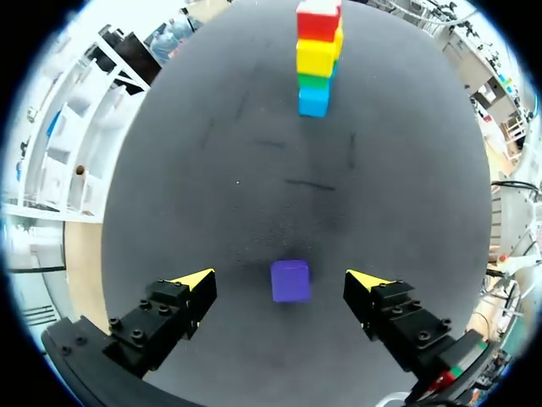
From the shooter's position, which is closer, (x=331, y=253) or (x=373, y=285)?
(x=373, y=285)

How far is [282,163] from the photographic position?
0.575 ft

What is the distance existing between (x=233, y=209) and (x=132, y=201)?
6.20 inches

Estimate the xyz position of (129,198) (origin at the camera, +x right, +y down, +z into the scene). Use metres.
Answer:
(-0.212, -0.012, 0.186)

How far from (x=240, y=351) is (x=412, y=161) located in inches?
11.83

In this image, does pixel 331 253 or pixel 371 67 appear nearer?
pixel 331 253

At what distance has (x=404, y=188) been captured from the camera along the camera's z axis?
0.532ft

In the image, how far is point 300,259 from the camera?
0.530 ft

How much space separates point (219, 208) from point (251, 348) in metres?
0.16

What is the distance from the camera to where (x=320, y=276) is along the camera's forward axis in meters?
0.16

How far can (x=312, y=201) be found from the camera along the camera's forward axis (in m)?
0.17

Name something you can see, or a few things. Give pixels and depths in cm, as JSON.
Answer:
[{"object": "purple cube", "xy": [290, 281], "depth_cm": 13.2}]

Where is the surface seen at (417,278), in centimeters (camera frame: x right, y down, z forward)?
(16.2, 8.3, 14.9)

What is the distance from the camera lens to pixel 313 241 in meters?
0.16

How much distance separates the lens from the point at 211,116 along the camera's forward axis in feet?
0.62

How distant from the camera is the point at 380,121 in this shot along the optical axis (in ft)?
0.57

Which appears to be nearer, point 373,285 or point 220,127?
point 373,285

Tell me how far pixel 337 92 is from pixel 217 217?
205 millimetres
